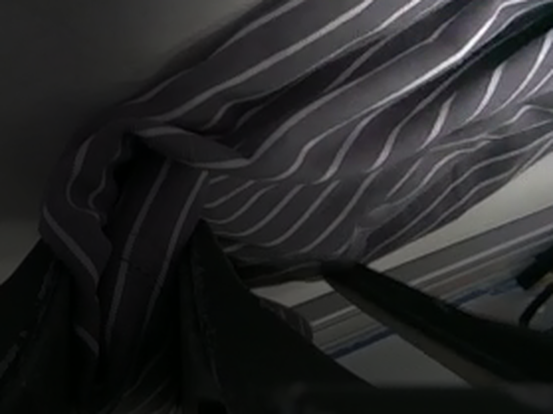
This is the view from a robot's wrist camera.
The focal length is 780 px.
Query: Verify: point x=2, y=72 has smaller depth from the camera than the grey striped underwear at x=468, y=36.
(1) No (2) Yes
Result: (2) Yes
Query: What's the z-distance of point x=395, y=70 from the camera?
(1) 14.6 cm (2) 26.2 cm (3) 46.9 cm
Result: (1) 14.6 cm
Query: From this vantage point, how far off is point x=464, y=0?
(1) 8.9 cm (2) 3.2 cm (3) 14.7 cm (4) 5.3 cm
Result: (3) 14.7 cm
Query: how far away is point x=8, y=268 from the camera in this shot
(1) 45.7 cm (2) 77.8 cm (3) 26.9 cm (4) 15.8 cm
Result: (4) 15.8 cm
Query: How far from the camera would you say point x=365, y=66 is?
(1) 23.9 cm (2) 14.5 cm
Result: (2) 14.5 cm
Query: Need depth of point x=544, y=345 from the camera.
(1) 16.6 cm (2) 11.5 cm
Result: (1) 16.6 cm
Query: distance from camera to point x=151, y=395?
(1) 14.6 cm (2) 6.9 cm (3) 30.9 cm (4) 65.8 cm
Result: (1) 14.6 cm
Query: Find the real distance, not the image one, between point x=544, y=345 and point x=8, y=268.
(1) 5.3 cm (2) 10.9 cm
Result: (2) 10.9 cm
